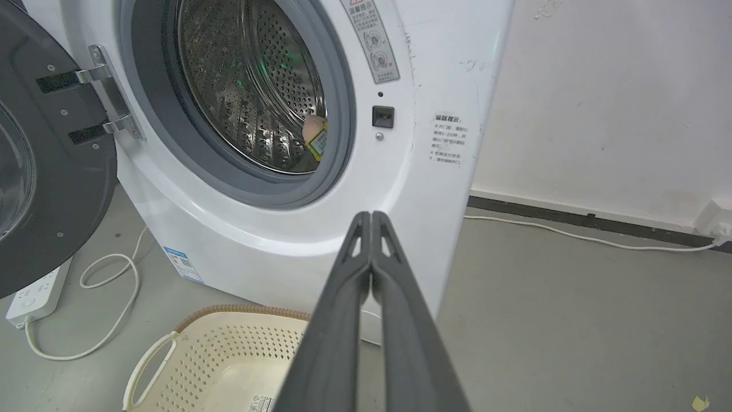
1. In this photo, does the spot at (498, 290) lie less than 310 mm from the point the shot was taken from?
No.
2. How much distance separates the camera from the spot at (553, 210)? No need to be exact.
826 mm.
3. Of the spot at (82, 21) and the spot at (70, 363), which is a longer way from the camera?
The spot at (70, 363).
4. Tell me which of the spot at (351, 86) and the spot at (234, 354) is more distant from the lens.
The spot at (234, 354).
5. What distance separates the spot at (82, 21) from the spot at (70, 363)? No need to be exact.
672 mm.
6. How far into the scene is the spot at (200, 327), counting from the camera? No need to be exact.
481 mm.
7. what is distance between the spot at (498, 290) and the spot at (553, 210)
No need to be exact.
339 mm.
